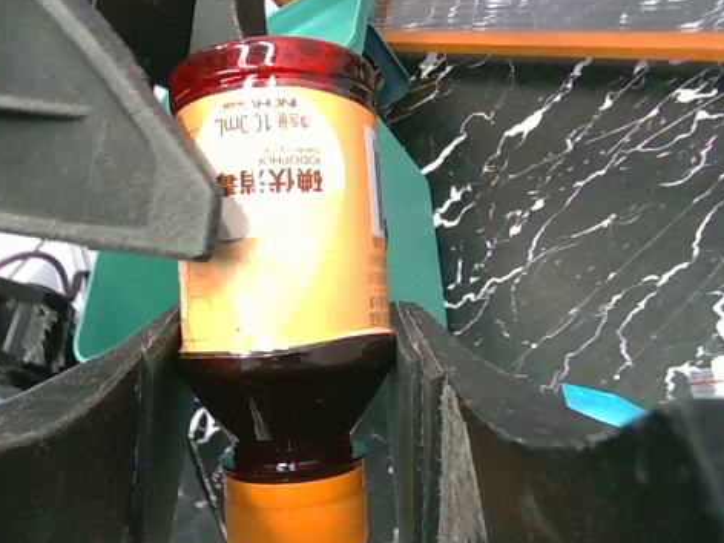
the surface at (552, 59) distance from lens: 44.0 centimetres
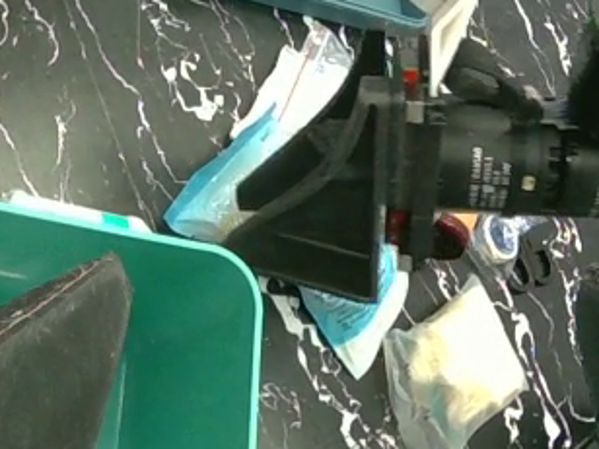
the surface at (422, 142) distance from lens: 29.8 centimetres
